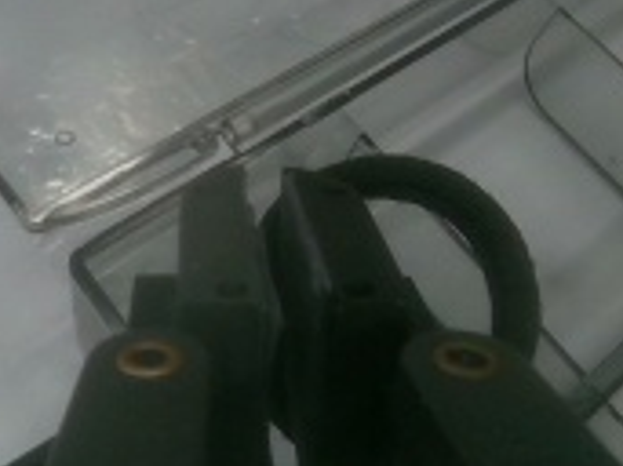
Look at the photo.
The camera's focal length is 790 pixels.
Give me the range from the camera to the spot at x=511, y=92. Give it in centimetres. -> 19.1
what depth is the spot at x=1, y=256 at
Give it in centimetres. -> 14.4
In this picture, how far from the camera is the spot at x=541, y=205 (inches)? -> 7.1
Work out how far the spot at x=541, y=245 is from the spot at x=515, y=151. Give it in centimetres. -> 2.3
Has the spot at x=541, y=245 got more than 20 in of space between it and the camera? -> no
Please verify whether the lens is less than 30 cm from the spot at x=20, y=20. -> yes
